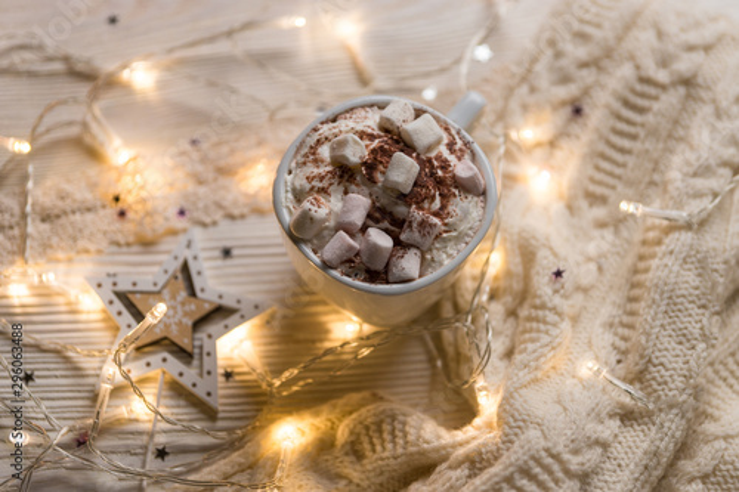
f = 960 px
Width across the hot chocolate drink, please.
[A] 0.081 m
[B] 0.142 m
[A]
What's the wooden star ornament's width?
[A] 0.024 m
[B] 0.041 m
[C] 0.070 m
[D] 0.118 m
[C]
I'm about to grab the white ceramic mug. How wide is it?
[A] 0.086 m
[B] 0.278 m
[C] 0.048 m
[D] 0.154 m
[A]
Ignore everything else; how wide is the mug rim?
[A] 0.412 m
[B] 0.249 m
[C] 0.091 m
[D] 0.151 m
[C]
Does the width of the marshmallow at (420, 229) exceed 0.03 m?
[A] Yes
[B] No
[B]
